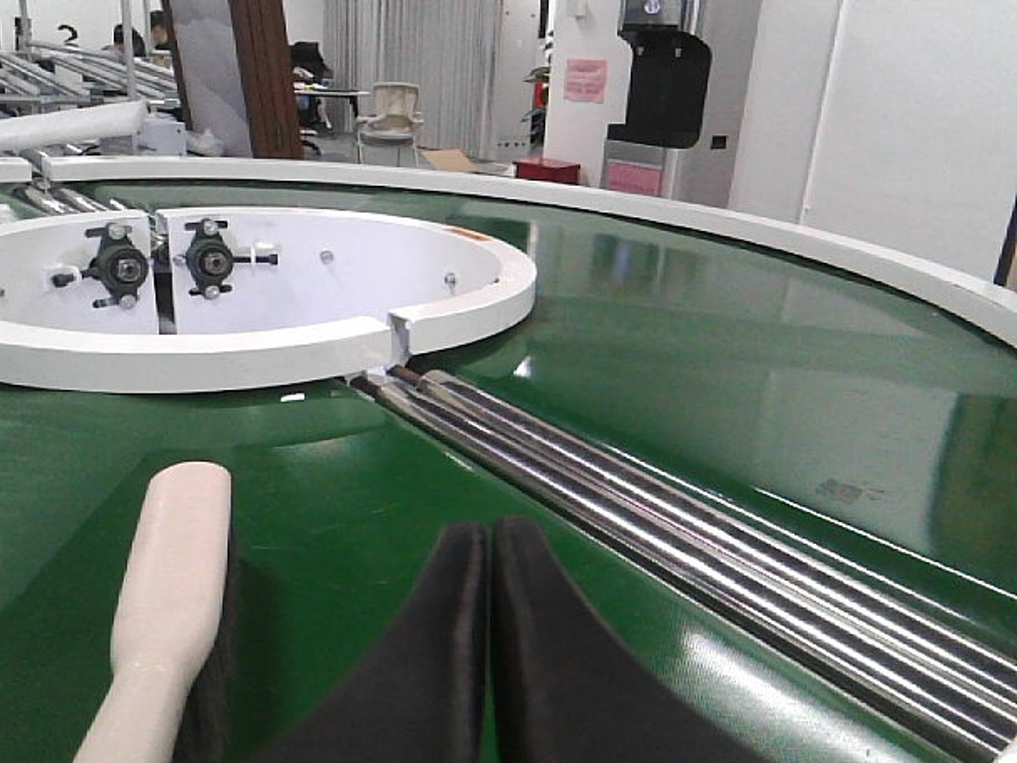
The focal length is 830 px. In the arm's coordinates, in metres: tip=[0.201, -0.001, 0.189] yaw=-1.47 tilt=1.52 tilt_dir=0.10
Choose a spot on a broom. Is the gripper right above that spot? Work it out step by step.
Broom: at (171, 601)
Going straight down, the gripper lands: below the picture
Gap right in the picture ≈ -0.100 m
Gap up in the picture ≈ 0.147 m
Picture right, in the arm's axes = (cos(yaw), sin(yaw)) = (cos(-1.47), sin(-1.47)) = (0.101, -0.995)
Picture up, in the arm's axes = (-sin(yaw), cos(yaw)) = (0.995, 0.101)
Move = gap right × picture right + gap up × picture up = -0.100 × (0.101, -0.995) + 0.147 × (0.995, 0.101) = (0.136, 0.114) m
Goal = tip + move = (0.201, -0.001) + (0.136, 0.114) = (0.337, 0.113) m
Length of the move = √(0.136² + 0.114²) = 0.177 m
Lined up (within 0.02 m)? 0.177 ≥ 0.02, so no
